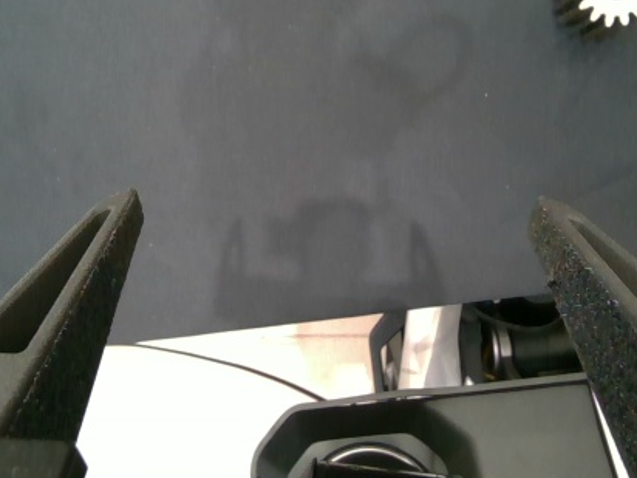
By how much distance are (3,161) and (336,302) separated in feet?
0.707

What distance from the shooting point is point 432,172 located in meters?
0.293

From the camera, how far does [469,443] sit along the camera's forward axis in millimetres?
343

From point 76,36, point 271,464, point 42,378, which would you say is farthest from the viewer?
point 271,464

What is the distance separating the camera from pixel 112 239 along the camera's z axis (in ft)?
0.332

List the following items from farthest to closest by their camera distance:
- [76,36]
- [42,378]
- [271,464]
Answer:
[271,464] > [76,36] > [42,378]

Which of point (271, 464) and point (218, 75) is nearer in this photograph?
point (218, 75)

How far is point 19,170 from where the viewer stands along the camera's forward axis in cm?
28.8

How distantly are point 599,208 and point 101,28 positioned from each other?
0.307 metres

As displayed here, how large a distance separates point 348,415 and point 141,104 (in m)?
0.239

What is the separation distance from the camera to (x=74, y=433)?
86mm

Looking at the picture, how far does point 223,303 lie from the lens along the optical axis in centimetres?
29.9

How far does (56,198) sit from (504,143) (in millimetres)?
265

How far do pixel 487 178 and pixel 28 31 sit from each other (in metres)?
0.281

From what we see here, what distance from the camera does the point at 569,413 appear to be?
342 mm

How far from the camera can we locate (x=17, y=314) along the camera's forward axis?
0.082 m

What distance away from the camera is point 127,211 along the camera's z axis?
0.111 meters

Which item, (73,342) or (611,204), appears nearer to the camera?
(73,342)

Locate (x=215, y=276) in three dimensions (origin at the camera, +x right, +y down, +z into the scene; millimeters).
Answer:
(-62, 22, 297)

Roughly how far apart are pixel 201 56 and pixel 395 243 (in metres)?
0.156

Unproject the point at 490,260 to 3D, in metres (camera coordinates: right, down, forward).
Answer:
(0.100, 0.012, 0.299)

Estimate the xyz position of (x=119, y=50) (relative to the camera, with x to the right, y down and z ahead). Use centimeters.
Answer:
(-11.6, -11.0, 28.2)

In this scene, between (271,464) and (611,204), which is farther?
(271,464)
